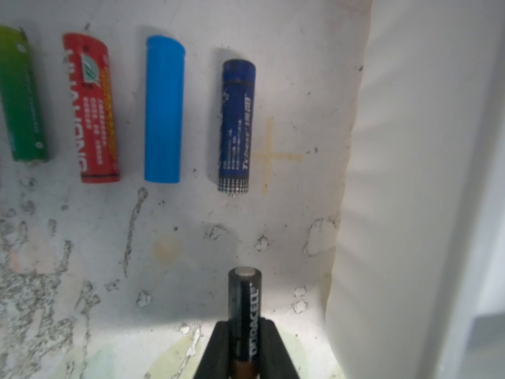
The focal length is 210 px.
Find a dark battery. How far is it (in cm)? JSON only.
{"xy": [236, 101], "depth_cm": 8.0}
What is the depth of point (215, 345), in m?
0.074
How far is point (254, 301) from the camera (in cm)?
8.0
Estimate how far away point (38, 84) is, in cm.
8.2
